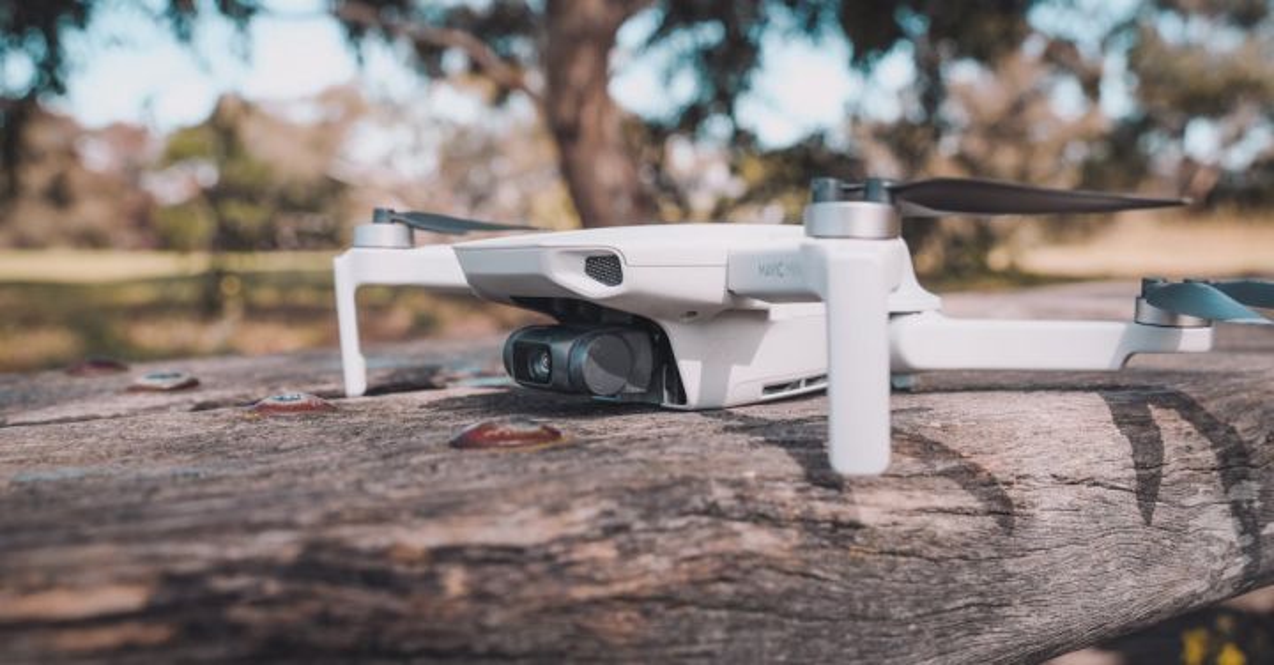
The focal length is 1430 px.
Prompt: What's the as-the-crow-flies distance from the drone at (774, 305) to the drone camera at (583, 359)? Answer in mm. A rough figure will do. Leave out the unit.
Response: 49

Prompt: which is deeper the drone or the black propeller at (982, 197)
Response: drone

